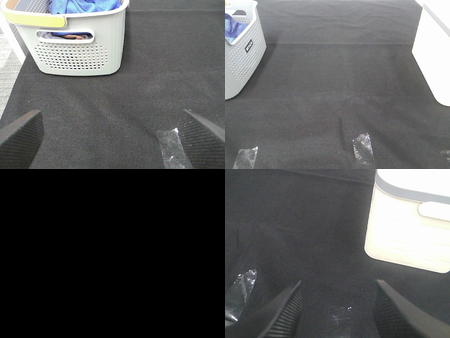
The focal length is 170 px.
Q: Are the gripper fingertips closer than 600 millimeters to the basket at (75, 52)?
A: Yes
